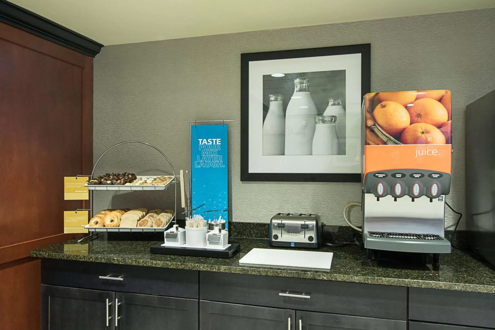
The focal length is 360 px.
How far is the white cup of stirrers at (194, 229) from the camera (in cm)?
199.3
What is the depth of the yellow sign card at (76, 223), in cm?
240.8
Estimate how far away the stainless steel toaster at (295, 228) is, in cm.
209.6
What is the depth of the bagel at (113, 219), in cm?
227.7
